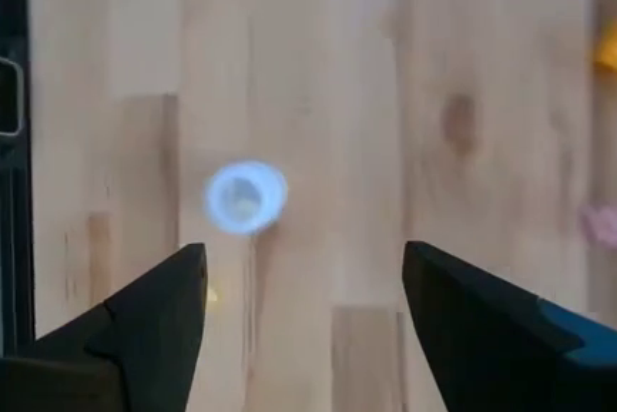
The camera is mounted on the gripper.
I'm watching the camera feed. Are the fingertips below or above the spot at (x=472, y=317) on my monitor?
above
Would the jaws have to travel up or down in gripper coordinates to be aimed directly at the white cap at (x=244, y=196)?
down
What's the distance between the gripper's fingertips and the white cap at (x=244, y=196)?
156 mm
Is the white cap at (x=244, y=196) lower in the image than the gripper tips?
no
